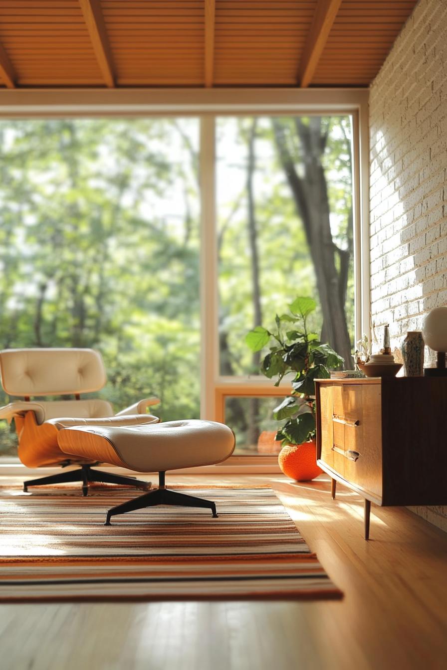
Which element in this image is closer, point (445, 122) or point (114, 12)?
point (445, 122)

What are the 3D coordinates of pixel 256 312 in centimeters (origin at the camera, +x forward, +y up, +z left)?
(609, 20, -30)

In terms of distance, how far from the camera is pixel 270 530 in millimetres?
2736

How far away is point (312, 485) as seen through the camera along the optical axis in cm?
409

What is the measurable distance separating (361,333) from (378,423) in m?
2.14

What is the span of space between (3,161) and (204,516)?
17.4 feet

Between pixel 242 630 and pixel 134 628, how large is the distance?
27 centimetres

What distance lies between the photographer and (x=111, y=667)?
1.47 meters

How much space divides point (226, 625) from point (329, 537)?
106cm

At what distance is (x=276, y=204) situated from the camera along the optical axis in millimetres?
5891

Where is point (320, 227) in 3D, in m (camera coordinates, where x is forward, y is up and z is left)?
(4.93, 0.78, -0.71)

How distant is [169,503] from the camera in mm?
2992

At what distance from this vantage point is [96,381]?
13.6ft

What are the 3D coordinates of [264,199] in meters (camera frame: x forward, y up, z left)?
(5.90, 1.19, -0.36)

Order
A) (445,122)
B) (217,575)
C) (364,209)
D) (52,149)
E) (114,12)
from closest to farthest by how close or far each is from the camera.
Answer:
(217,575)
(445,122)
(114,12)
(364,209)
(52,149)

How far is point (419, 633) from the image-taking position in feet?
5.44

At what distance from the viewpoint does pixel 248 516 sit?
3023 millimetres

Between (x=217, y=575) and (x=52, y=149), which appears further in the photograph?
(x=52, y=149)

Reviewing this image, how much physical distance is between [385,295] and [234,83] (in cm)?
183

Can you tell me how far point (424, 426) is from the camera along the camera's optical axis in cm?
243

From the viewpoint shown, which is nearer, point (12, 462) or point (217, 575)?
point (217, 575)

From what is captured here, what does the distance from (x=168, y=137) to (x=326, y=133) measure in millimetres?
2714

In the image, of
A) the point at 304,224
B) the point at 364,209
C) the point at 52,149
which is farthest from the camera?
the point at 52,149
